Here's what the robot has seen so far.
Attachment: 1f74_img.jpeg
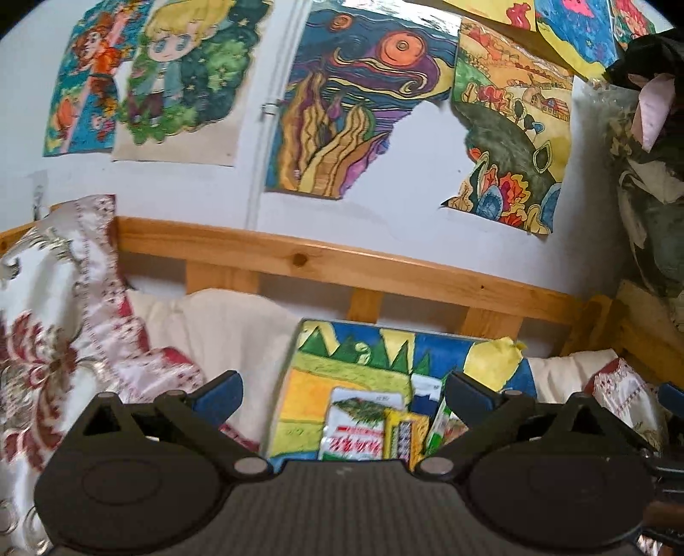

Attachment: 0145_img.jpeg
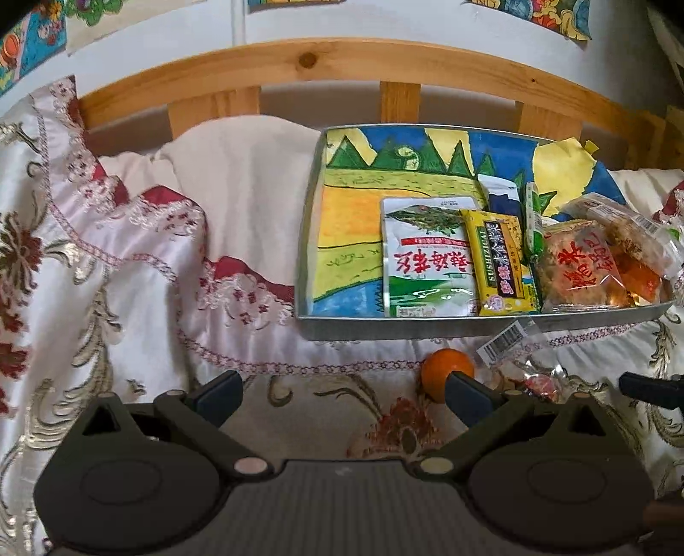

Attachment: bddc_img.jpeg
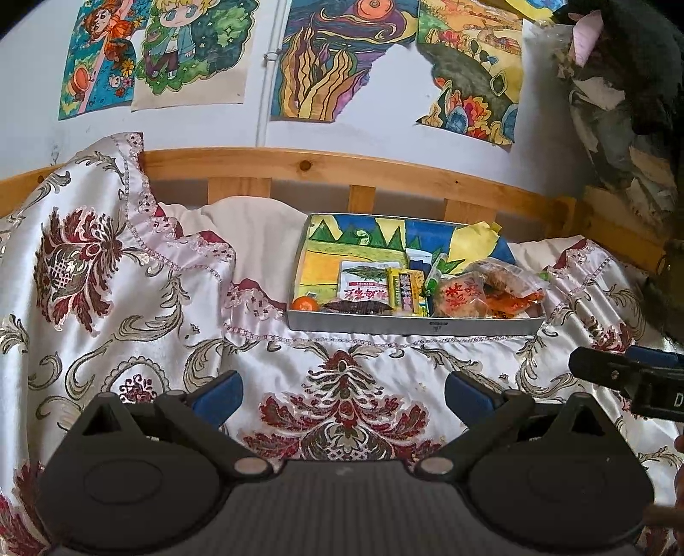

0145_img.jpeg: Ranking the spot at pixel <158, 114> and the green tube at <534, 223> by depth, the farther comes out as the spot at pixel <158, 114>.
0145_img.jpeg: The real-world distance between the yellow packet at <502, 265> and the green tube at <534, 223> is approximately 5.6 cm.
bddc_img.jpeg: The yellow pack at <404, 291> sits 41.6 cm from the camera.
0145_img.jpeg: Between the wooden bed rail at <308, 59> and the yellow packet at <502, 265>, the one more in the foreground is the yellow packet.
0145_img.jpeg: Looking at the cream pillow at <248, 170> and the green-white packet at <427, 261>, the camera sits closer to the green-white packet.
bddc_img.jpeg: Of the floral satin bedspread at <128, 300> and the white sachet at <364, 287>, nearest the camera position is the floral satin bedspread.
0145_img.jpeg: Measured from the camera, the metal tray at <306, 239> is 24.3 cm away.
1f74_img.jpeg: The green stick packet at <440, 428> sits 33.2 cm from the camera.
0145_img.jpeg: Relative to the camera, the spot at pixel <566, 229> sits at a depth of 22.0 cm.
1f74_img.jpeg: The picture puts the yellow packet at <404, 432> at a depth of 33.4 cm.
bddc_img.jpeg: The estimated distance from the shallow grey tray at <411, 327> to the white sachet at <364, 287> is 9.3 cm.
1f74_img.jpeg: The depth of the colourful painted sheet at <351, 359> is 44.9 cm.
